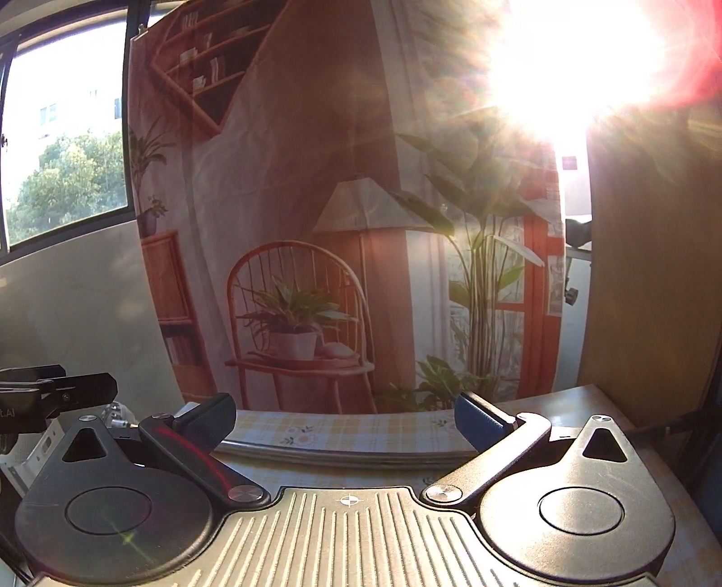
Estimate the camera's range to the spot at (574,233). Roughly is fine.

Depth: 78 centimetres.

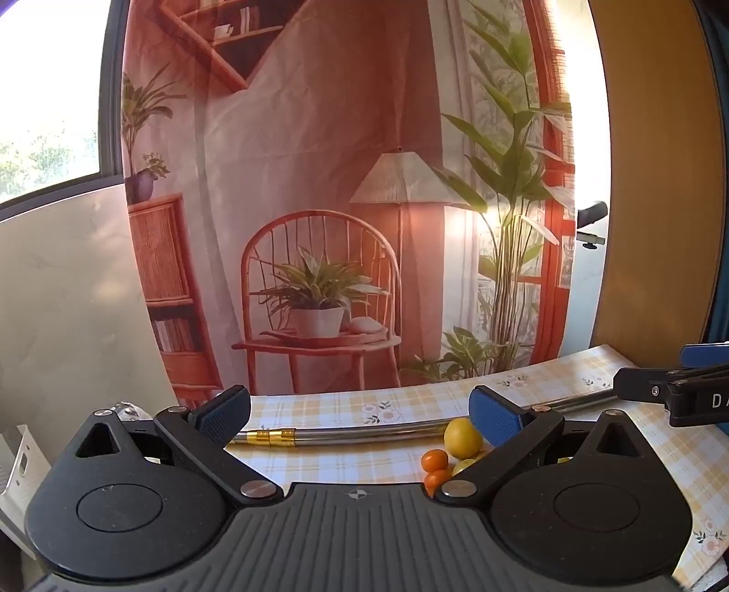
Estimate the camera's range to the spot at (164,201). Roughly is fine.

Depth: 77 centimetres.

